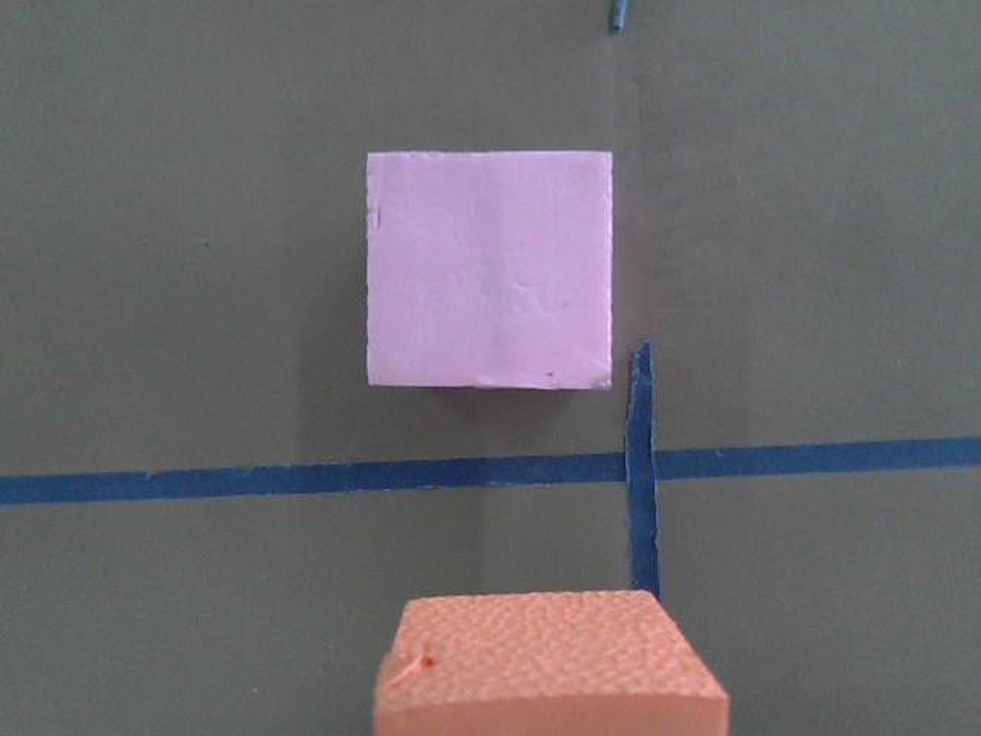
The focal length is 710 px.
With y pointing up, when moving the mouse from the pink block at (492, 244) to the orange block at (598, 663), is the vertical offset positive or negative?
=> negative
If a depth cutoff kept only the closer of the orange block at (598, 663) and the pink block at (492, 244), would the orange block at (598, 663) be cut out?
=> no
If this were one lens of a stereo pair, which would show the larger disparity between left and right images: the pink block at (492, 244) or the orange block at (598, 663)?
=> the orange block
